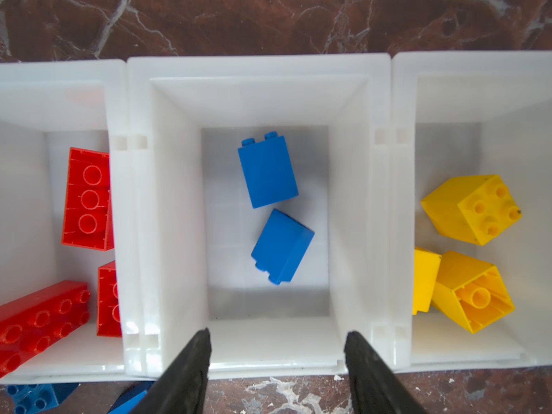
Q1. will need to grip the blue lego at (263, 157), how wide is it
Report lengths in inches.
A1. 1.2

Q2. How far away does the blue lego at (263, 157) sit from the point where this was shot in inches?
A2. 6.0

Q3. Find the distance between the white three-part container at (385, 125) and the small yellow lego at (426, 259). Report lengths in inches.
A3. 3.9

Q4. When you look at this picture and think about how far things are from the camera, which would you say is nearer, the small yellow lego at (426, 259) or the white three-part container at (385, 125)?
A4. white three-part container

